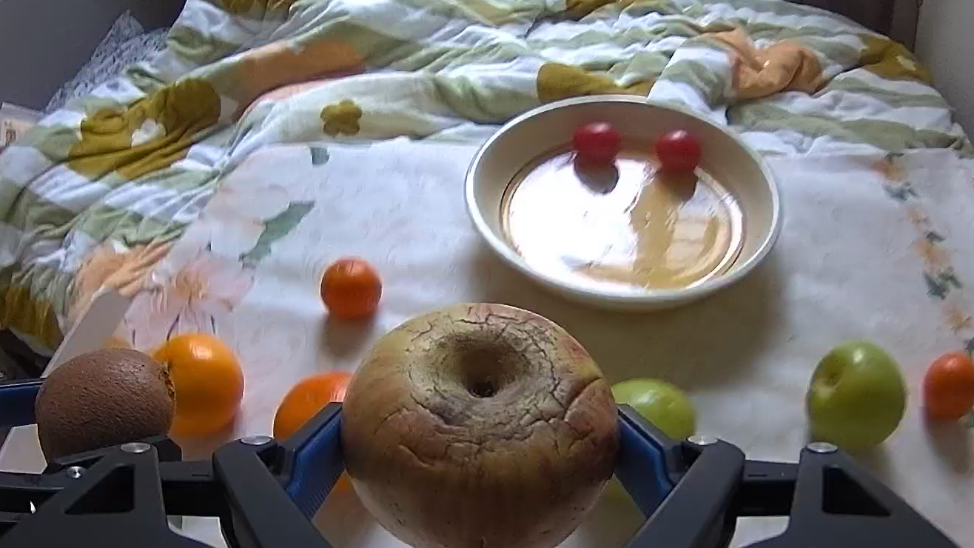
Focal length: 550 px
Is the small mandarin at [352, 289] narrow enough for a parallel gripper with a 2 cm stroke?
1) Yes 2) No
-> 2
Assuming the small mandarin at [352, 289] stays put, should the large wrinkled yellow-brown apple at [479, 426] be carried down or up in the picture to reach it?
1) down 2) up
-> 2
Could you check if the small mandarin at [352, 289] is to the left or right of the kiwi at [105, 398] in this image?
1) right 2) left
-> 1
